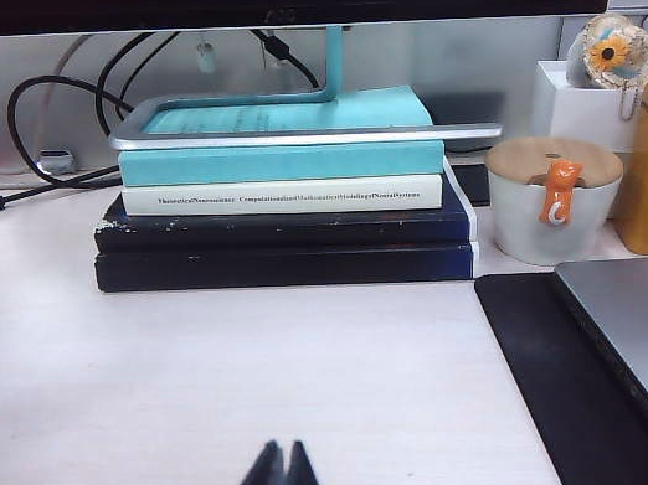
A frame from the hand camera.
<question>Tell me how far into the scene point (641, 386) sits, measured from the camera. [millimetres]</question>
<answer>Estimated at 304 mm.</answer>
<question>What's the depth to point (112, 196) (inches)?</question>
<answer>Its depth is about 24.4 in.</answer>
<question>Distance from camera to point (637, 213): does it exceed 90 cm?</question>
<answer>Nope.</answer>
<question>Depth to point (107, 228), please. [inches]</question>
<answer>17.3 in from the camera.</answer>
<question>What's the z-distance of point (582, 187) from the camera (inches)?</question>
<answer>16.0 in from the camera.</answer>
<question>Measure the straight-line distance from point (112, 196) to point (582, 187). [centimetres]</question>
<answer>About 46.9 cm.</answer>
